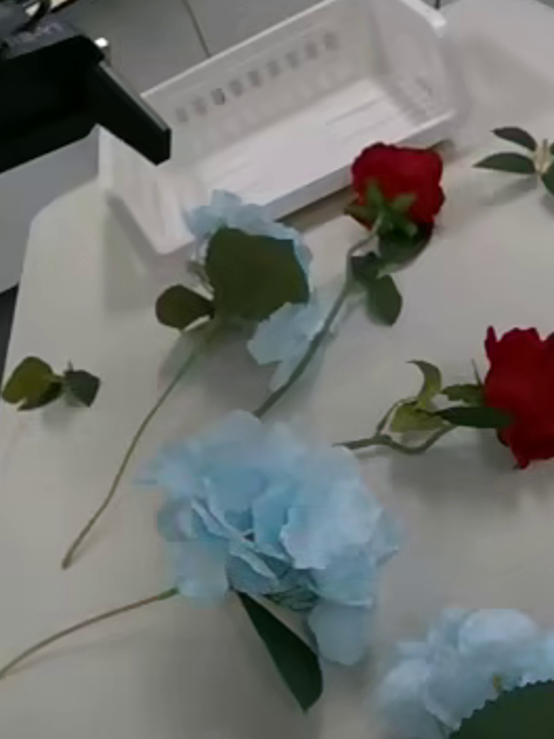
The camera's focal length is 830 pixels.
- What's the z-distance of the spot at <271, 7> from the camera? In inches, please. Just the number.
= 95.2
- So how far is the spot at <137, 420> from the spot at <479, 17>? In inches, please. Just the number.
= 27.8
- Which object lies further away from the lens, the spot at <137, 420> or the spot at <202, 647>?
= spot at <137, 420>
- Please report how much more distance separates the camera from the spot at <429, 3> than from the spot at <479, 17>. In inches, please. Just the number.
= 57.9
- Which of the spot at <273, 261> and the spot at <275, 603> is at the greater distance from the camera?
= spot at <273, 261>
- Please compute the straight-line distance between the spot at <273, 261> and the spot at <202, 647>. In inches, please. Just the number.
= 10.4
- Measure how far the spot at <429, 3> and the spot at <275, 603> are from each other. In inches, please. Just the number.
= 96.5
